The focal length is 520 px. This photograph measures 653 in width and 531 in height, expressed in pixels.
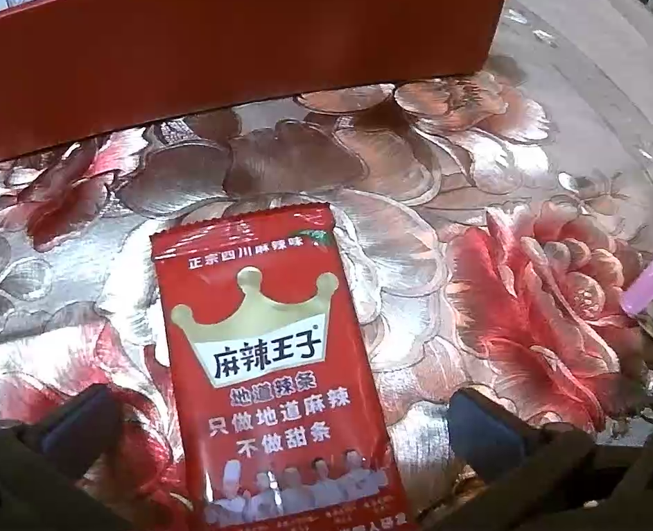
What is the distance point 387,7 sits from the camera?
0.191 m

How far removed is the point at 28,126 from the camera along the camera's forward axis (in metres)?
0.184

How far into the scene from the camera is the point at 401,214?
7.50 inches

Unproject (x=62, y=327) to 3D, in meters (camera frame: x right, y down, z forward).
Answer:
(-0.089, 0.021, 0.158)

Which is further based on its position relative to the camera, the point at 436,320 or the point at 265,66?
the point at 265,66

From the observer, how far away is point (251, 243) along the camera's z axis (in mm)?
164

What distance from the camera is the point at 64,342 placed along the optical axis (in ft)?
0.510

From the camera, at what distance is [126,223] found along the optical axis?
18.1cm

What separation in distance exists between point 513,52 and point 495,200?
11.2 centimetres

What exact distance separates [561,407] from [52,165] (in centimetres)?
21.8

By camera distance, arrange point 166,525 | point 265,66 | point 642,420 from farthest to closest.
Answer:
point 265,66, point 642,420, point 166,525

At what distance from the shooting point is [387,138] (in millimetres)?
210

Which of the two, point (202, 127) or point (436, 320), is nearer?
point (436, 320)

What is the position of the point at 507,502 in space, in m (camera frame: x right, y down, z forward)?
(0.029, 0.036, 0.071)

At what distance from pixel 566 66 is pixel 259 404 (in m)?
0.241

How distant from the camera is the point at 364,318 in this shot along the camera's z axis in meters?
0.168

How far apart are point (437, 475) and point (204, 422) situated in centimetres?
7.0

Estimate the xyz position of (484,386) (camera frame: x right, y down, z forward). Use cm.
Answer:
(5.2, 3.9, 15.9)

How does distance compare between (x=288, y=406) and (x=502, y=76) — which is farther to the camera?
(x=502, y=76)

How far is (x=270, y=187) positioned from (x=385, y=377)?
0.083 m

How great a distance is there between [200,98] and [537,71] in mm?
174

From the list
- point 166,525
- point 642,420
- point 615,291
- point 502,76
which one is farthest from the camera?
point 502,76

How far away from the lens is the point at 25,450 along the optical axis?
77mm
